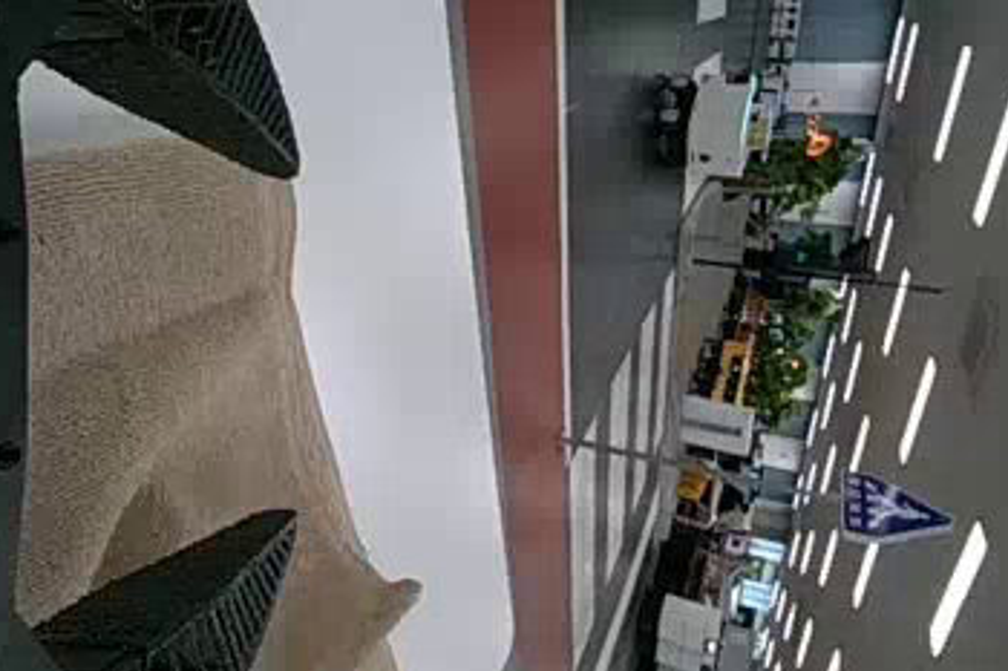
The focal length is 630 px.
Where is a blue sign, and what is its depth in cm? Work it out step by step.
Location: (888, 516)
Edge pixels: (842, 508), (934, 508)
Apparent size = 934 − 842 = 92 px
Physical size ≈ 42.9 cm
Depth = focal length × physical size ÷ apparent size = 630 × 42.9 ÷ 92 = 293.8 cm
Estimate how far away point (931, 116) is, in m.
7.919
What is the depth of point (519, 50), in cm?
253.8
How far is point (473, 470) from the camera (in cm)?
60.5
